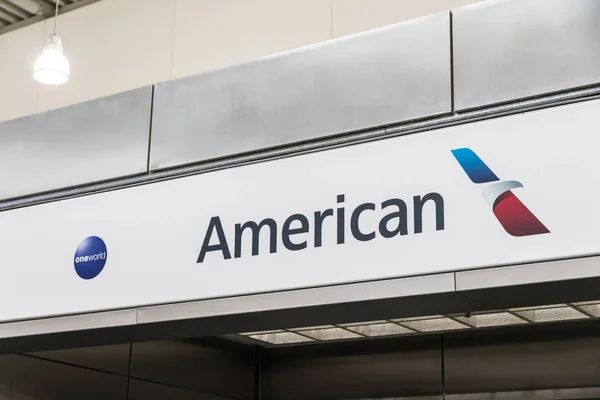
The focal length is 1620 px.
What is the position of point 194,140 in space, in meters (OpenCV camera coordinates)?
(-0.44, -0.25, 6.80)

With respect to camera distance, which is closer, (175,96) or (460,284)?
(460,284)

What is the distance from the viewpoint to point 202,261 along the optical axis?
20.3 ft

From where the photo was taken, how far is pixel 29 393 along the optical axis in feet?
31.0

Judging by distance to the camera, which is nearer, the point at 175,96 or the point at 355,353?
the point at 175,96

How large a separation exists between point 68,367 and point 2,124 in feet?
7.80

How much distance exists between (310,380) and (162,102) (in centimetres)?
525

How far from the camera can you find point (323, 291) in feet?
18.6

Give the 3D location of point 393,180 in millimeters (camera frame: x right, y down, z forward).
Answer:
(324, -68, 5630)

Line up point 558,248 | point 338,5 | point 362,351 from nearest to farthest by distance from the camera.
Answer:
point 558,248 < point 338,5 < point 362,351

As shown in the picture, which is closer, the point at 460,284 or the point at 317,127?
the point at 460,284

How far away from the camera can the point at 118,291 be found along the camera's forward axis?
6.52 m

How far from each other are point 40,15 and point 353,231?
7.10 metres

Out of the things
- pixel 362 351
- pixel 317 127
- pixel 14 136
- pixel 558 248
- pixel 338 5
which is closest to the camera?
pixel 558 248

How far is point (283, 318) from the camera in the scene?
603 centimetres

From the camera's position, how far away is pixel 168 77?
10945 mm

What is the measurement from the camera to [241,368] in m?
12.5

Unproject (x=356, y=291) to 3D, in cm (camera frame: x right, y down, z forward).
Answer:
(19, 31, 554)

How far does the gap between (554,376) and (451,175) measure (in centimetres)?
508

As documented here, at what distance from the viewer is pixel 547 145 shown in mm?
5179

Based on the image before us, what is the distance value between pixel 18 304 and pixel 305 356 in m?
5.31

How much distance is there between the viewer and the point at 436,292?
5.27 meters

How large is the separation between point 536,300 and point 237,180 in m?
1.47
